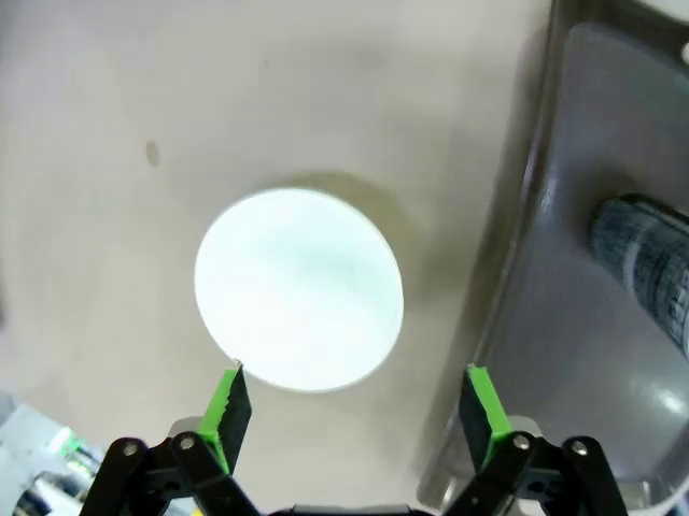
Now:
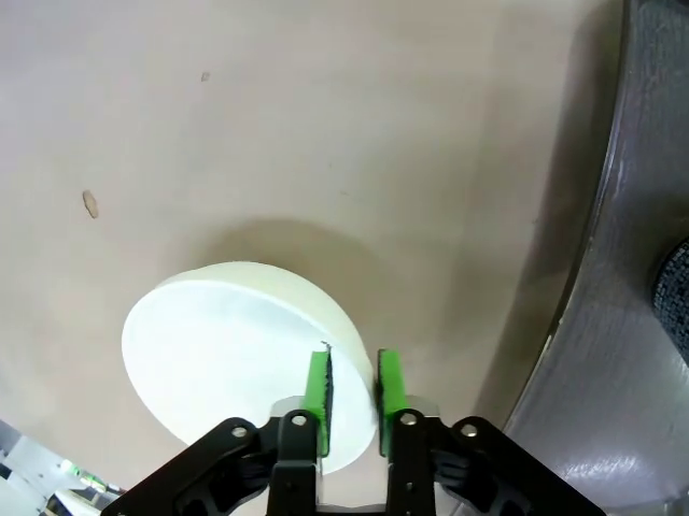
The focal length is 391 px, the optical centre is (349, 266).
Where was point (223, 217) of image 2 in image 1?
[266, 170]
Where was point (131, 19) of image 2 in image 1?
[212, 19]
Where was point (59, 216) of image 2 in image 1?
[120, 167]
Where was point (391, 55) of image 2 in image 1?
[396, 61]
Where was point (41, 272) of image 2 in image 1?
[89, 219]
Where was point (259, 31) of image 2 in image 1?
[309, 39]
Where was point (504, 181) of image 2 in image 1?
[471, 149]
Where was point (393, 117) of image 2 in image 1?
[396, 103]
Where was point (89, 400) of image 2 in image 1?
[107, 349]
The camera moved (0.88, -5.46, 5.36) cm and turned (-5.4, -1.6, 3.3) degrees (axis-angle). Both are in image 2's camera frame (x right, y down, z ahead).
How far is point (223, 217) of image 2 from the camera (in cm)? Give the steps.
In image 1: (266, 170)
Lens distortion: small
With the camera's turn undone = (266, 170) rotated by (5.4, 1.6, -3.3) degrees = (269, 135)
Disparity in y = 135 − 217 = -82 px
Pixels from centre = 135 − 266 = -131 px
Depth = (focal length × move down − pixels from centre × move ahead) / disparity = (391 × (-5.46) − (-131) × 5.36) / (-82) = (-2134.86 − (-702.16)) / (-82) = -1432.7 / (-82) = 17.5 cm
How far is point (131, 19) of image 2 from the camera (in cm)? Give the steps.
In image 1: (212, 19)
Lens distortion: too large to triangulate
Estimated depth ≈ 12.9 cm
